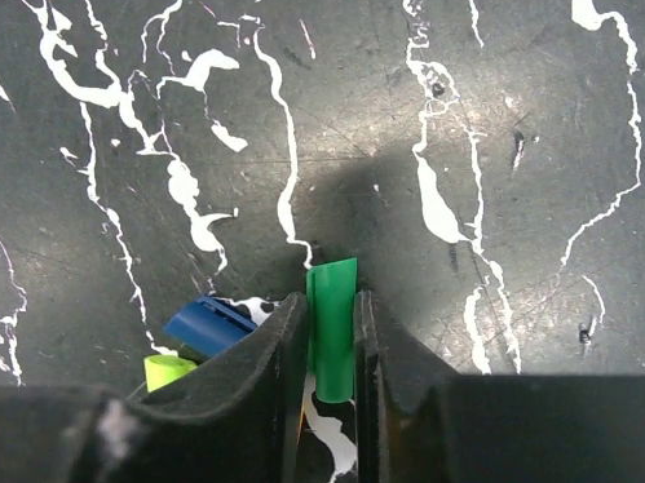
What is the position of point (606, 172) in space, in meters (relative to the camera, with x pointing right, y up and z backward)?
(0.084, 0.020, -0.144)

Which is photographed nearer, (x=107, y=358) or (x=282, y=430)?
(x=282, y=430)

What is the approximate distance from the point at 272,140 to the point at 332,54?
1.18 inches

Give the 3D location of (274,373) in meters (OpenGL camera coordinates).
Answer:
(-0.008, -0.023, -0.088)

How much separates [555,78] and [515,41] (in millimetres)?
16

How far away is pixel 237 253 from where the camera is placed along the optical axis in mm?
154

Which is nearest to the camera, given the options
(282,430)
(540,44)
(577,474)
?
(577,474)

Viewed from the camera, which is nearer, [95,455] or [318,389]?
[95,455]

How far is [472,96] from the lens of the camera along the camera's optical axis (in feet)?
0.474

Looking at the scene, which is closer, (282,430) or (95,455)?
(95,455)

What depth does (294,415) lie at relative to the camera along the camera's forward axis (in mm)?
103

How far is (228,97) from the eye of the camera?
149 millimetres

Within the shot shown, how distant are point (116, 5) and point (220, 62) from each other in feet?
0.110

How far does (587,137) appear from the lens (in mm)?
143

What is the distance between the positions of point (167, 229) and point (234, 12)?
0.066 meters

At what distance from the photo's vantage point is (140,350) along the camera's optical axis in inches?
6.24

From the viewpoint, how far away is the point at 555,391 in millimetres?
33

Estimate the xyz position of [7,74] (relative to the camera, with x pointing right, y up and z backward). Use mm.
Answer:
(-91, 48, -153)

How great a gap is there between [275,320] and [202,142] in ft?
0.209

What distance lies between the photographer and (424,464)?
0.123 feet

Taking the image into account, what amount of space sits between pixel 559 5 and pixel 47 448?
15.9 centimetres

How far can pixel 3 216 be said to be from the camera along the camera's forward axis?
157mm

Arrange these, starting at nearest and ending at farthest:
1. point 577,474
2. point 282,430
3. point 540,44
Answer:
point 577,474 → point 282,430 → point 540,44
